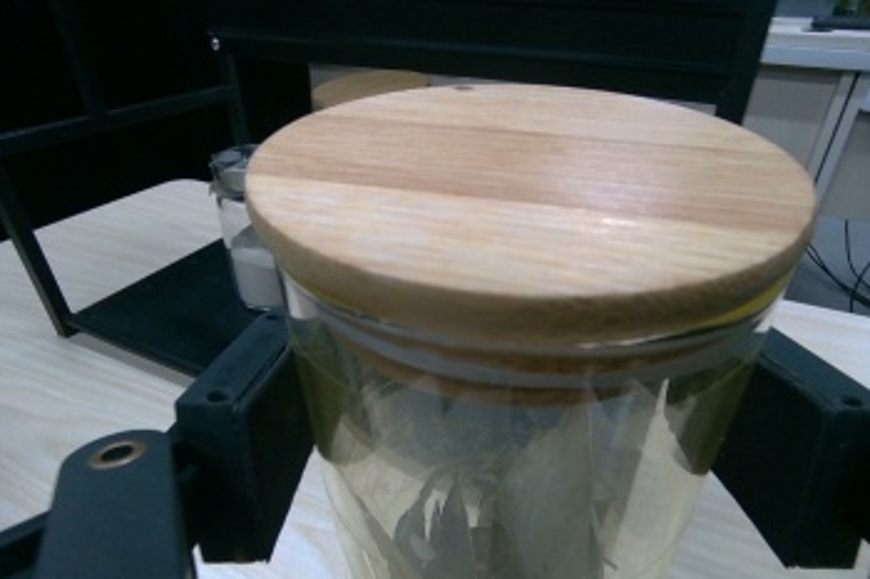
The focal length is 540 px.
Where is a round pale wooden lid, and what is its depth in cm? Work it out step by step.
Location: (520, 214)
Endpoints: (248, 196), (809, 235)
Size in the image = √((809 − 248)² + (235 − 196)²) = 562 px
Actual size ≈ 5.9 cm
Distance = focal length × actual size ÷ size in the image = 540 × 5.9 ÷ 562 = 5.7 cm
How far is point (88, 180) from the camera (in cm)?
103.9
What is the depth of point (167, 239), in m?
0.516
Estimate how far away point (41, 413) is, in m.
0.314
